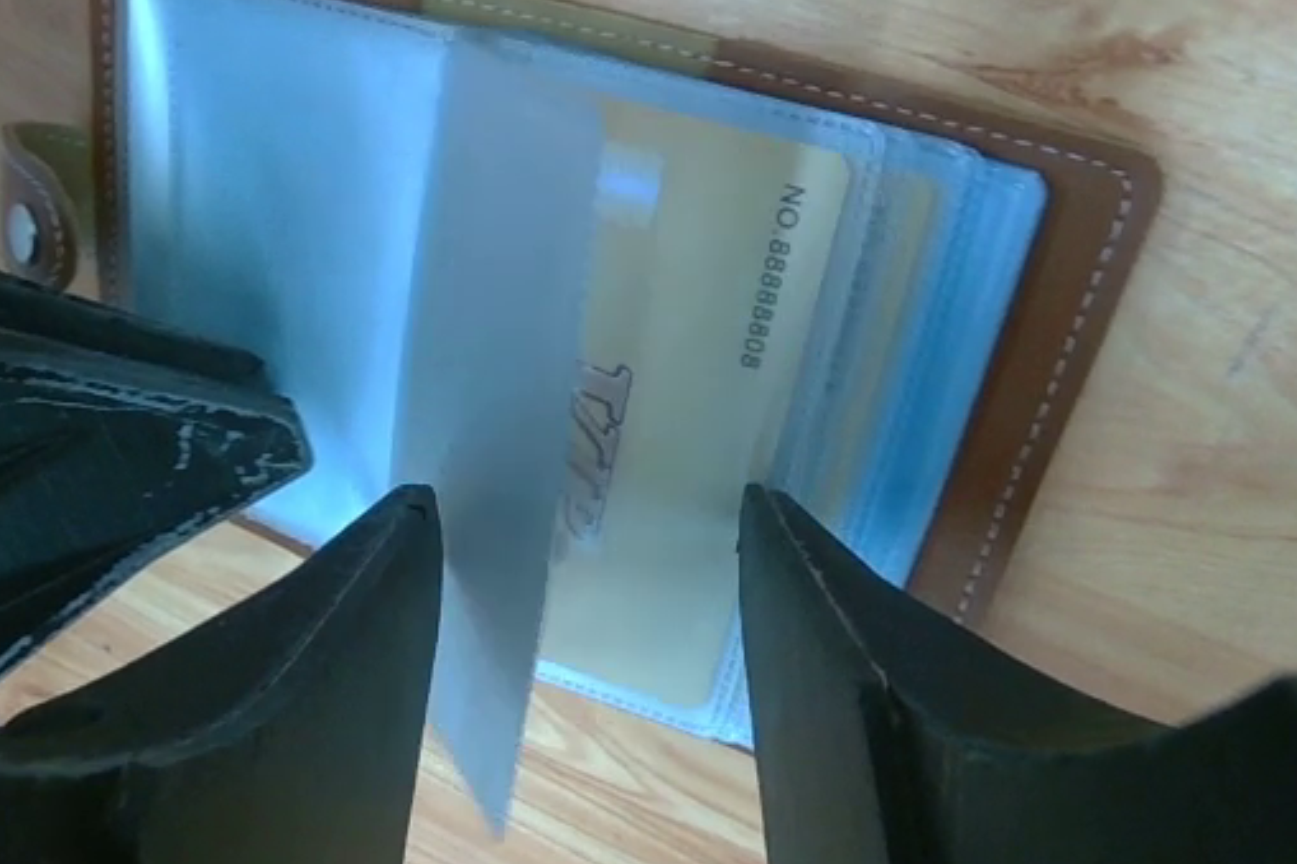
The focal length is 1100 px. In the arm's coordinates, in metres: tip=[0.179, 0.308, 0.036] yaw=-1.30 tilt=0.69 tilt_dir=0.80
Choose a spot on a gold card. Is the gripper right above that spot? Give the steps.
Gold card: pixel (719, 200)
Going straight down, the gripper lands at: (587, 483)
Error right in the image ≈ 0.020 m
Error up in the image ≈ 0.043 m
Image right, in the arm's axes = (cos(yaw), sin(yaw)) = (cos(-1.30), sin(-1.30)) = (0.267, -0.964)
Image up, in the arm's axes = (-sin(yaw), cos(yaw)) = (0.964, 0.267)
Move = error right × image right + error up × image up = 0.020 × (0.267, -0.964) + 0.043 × (0.964, 0.267) = (0.047, -0.008) m
New position = tip + move = (0.179, 0.308) + (0.047, -0.008) = (0.226, 0.300) m
Length of the move = √(0.047² + (-0.008)²) = 0.048 m
Lined up (within 0.02 m)? 0.048 ≥ 0.02, so no
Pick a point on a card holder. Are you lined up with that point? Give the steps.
Card holder: pixel (931, 332)
Going straight down, the gripper lands at: (587, 483)
Error right in the image ≈ 0.047 m
Error up in the image ≈ 0.027 m
Image right, in the arm's axes = (cos(yaw), sin(yaw)) = (cos(-1.30), sin(-1.30)) = (0.267, -0.964)
Image up, in the arm's axes = (-sin(yaw), cos(yaw)) = (0.964, 0.267)
Move = error right × image right + error up × image up = 0.047 × (0.267, -0.964) + 0.027 × (0.964, 0.267) = (0.039, -0.038) m
New position = tip + move = (0.179, 0.308) + (0.039, -0.038) = (0.218, 0.270) m
Length of the move = √(0.039² + (-0.038)²) = 0.054 m
Lined up (within 0.02 m)? 0.054 ≥ 0.02, so no
